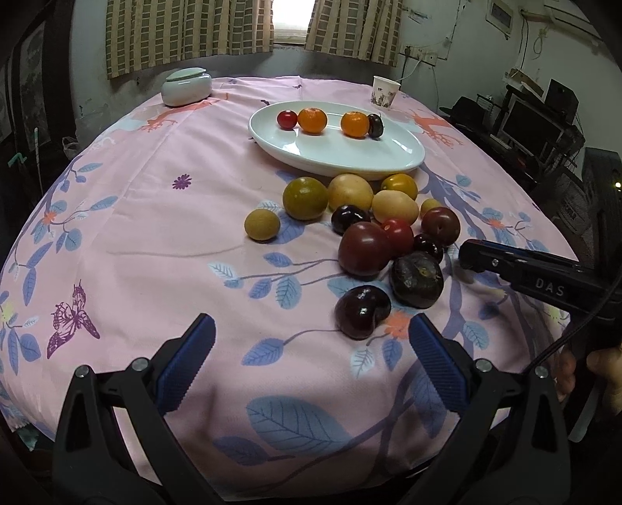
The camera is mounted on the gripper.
Which would be more likely to stick out past the edges of a small coaster if placed on it, the dark cherry-like fruit at (360, 310) or the paper cup?
(1) the dark cherry-like fruit
(2) the paper cup

2

Would the paper cup lead if the dark cherry-like fruit at (360, 310) and the paper cup got reeled in toward the camera together?
(1) no
(2) yes

1

The paper cup is bigger than the dark cherry-like fruit at (360, 310) in real life: false or true?
(1) true
(2) false

1

The white lidded bowl at (187, 87) would vanish from the frame earliest under a pan in which direction, left or right?
(1) left
(2) right

2

